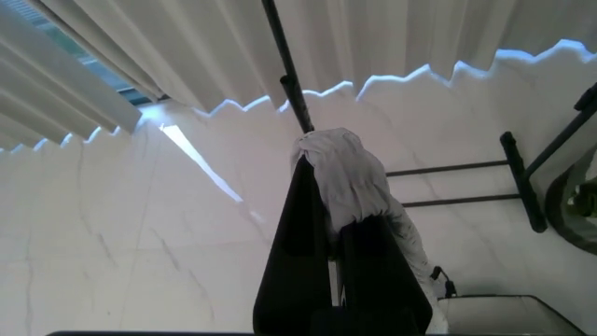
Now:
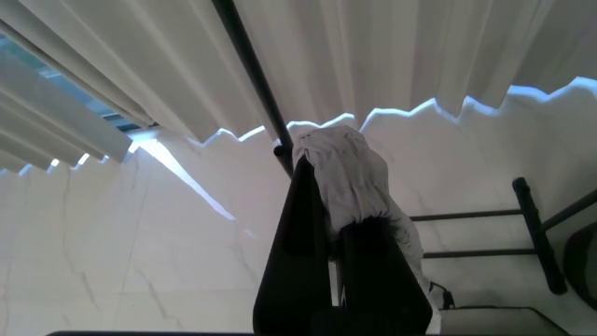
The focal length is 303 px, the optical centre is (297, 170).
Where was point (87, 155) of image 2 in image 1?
[99, 128]
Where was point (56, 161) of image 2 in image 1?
[70, 136]
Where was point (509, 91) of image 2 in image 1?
[497, 55]
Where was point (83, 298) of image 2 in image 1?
[101, 256]
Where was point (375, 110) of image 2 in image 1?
[372, 77]
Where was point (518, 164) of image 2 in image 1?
[504, 122]
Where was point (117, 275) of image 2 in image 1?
[132, 235]
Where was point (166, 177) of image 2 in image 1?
[175, 146]
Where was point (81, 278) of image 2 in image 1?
[98, 239]
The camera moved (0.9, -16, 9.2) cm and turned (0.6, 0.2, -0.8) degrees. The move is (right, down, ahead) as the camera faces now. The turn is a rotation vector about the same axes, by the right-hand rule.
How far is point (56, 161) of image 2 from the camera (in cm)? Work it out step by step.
Match in image 1: (70, 136)
Lens distortion: small
Corrected for the turn = (70, 136) rotated by (-0.6, -0.2, 0.8) degrees = (69, 136)
Parallax in y = 136 - 161 = -25 px
Pixels from centre = 136 - 170 = -34 px
Depth = (focal length * move down - pixels from centre * move ahead) / parallax = (303 * (-16) - (-34) * 9.2) / (-25) = (-4848 - (-312.8)) / (-25) = -4535.2 / (-25) = 181.4 cm
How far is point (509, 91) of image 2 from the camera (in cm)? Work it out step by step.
Match in image 1: (497, 55)
Lens distortion: small
Corrected for the turn = (497, 55) rotated by (-0.6, -0.2, 0.8) degrees = (496, 62)
Parallax in y = 62 - 91 = -29 px
Pixels from centre = 62 - 170 = -108 px
Depth = (focal length * move down - pixels from centre * move ahead) / parallax = (303 * (-16) - (-108) * 9.2) / (-29) = (-4848 - (-993.6)) / (-29) = -3854.4 / (-29) = 132.9 cm
